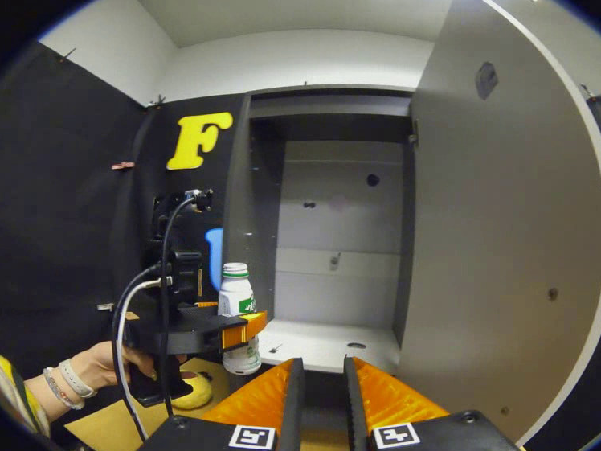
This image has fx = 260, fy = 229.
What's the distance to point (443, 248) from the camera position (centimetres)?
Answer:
29.1 centimetres
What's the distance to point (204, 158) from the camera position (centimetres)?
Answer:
93.6 centimetres
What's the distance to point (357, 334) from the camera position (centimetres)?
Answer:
55.2 centimetres
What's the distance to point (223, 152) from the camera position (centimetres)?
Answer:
92.5 centimetres
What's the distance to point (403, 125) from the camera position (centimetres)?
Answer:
52.5 centimetres
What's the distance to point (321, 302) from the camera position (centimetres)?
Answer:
63.9 centimetres
